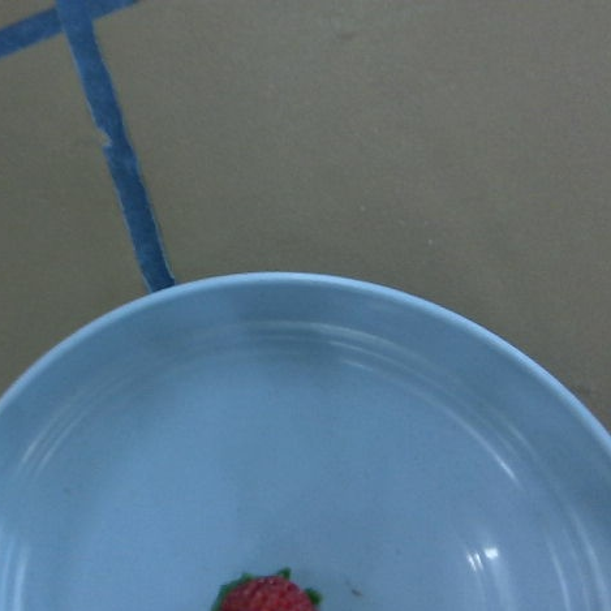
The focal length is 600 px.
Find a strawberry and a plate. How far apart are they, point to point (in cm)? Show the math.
Strawberry: at (270, 599), depth ≈ 16.9 cm
Plate: at (327, 426), depth ≈ 17.5 cm
Offset in the image plane ≈ 5.1 cm
Depth offset = 17.5 - 16.9 = 0.6 cm
Distance = sqrt(offset in the image plane^2 + depth offset^2) = sqrt(5.1^2 + 0.6^2) = 5.1 cm
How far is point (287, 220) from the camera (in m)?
0.18
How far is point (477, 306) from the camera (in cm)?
17.5
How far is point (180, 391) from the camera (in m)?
0.18
